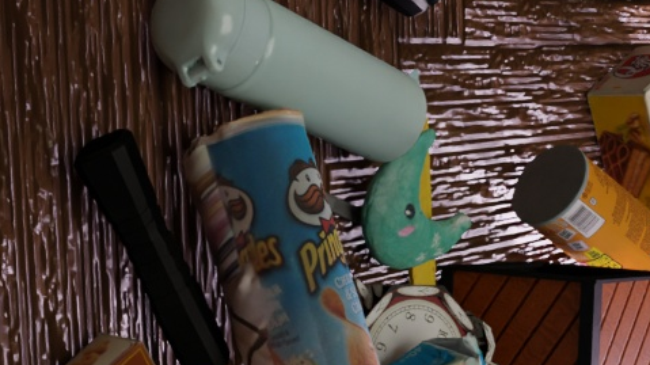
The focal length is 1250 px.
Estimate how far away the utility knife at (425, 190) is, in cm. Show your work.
Edges: (417, 68), (418, 286)
Actual size across the view: about 16.2 cm
Size in the image = sqrt((418 - 417)^2 + (286 - 68)^2) = 218 px
Distance = focal length * actual size / size in the image = 1250 * 16.2 / 218 = 92.9 cm
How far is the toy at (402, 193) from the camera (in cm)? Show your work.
Edges: (390, 160), (431, 261)
Actual size across the view: about 7.7 cm
Size in the image = sqrt((431 - 390)^2 + (261 - 160)^2) = 109 px
Distance = focal length * actual size / size in the image = 1250 * 7.7 / 109 = 88.3 cm
